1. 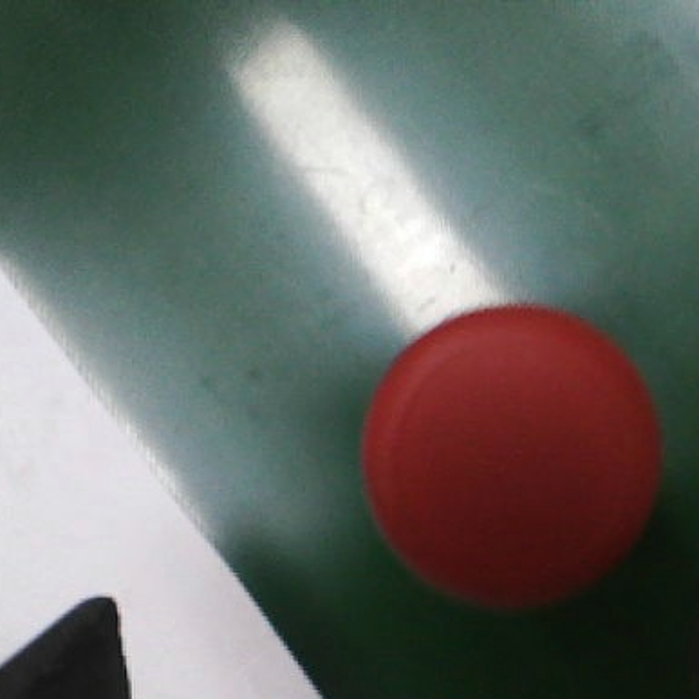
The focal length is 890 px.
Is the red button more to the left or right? Right
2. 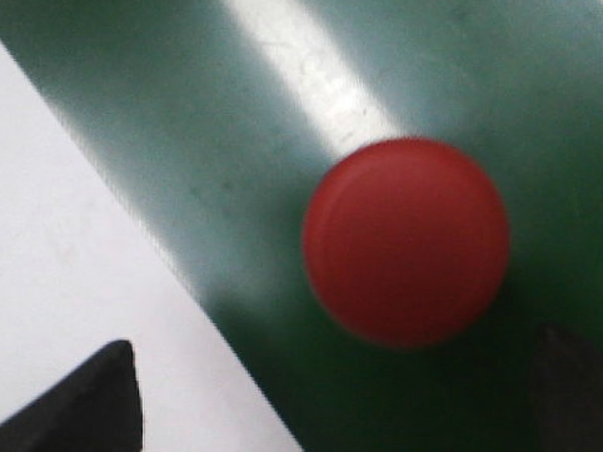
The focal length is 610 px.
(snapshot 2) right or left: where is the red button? Right
